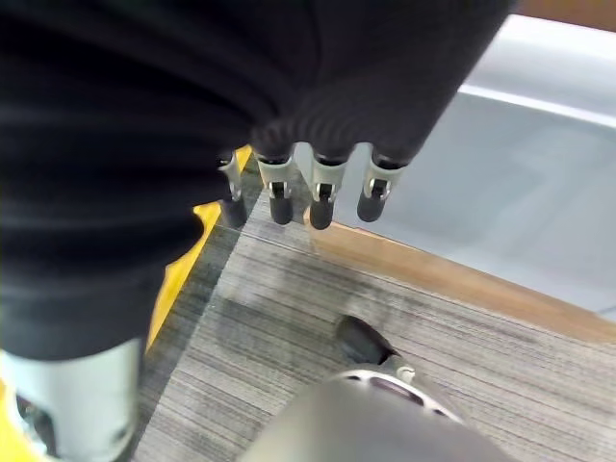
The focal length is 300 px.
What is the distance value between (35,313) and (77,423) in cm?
7.2

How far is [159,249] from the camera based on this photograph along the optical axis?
0.231 ft

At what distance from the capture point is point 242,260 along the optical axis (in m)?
0.643

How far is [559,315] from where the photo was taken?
0.414 meters

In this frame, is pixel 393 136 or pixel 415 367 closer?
pixel 393 136

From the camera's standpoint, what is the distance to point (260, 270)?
0.628 m

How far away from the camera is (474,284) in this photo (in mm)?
434

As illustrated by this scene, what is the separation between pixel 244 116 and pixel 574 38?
0.463 feet

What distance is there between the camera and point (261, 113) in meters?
0.074

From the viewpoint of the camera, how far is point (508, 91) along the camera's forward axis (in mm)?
137

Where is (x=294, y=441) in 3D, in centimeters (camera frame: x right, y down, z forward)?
(0.0, 12.6, 19.7)

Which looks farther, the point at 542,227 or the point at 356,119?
the point at 542,227

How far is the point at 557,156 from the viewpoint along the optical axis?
153mm

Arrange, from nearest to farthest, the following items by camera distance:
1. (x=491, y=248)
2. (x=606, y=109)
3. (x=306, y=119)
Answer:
(x=306, y=119)
(x=606, y=109)
(x=491, y=248)

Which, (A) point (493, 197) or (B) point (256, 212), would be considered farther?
(B) point (256, 212)

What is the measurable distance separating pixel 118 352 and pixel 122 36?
10.2 centimetres

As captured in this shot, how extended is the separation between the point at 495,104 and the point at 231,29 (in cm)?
13.8

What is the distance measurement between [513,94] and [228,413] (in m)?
0.608

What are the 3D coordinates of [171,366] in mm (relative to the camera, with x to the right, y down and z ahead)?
(-244, 239, 607)

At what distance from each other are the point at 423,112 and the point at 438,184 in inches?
6.24

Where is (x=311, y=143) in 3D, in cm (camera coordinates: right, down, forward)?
(0.6, -3.4, 10.0)

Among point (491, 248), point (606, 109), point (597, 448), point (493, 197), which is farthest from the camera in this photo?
point (597, 448)

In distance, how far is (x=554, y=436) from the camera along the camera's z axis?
1.503ft
